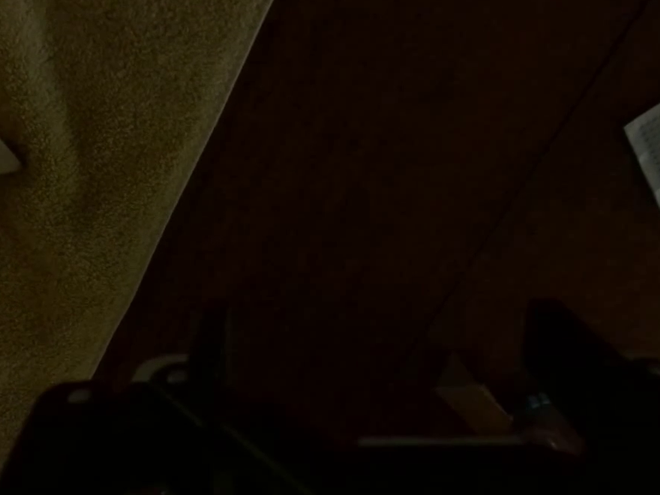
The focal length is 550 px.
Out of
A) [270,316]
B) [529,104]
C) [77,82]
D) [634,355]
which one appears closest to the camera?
[77,82]

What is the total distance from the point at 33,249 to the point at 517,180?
0.874 ft

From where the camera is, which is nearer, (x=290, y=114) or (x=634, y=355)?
(x=290, y=114)

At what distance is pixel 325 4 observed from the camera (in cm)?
27.0

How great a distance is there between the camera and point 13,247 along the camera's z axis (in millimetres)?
286

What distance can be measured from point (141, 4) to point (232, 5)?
4.3cm

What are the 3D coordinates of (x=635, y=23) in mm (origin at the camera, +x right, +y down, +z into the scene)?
(150, -111, 287)

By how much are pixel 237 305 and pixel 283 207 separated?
2.62 inches

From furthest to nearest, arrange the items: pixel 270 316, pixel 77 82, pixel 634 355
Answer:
pixel 634 355 > pixel 270 316 > pixel 77 82

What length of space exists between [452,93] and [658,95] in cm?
10.6

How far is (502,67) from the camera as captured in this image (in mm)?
288

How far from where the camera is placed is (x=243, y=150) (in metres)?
0.29

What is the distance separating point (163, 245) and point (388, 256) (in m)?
0.13

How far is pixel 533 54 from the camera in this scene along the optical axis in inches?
11.34

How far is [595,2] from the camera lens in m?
0.28

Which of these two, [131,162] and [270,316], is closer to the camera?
[131,162]

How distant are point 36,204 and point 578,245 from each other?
299 mm

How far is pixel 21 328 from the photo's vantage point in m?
0.30

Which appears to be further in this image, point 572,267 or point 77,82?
point 572,267

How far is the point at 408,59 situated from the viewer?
28.3cm

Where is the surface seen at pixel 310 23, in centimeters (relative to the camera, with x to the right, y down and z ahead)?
(-1.0, -11.1, 27.2)

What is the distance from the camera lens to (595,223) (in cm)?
32.2

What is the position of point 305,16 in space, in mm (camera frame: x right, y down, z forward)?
(-12, -114, 271)
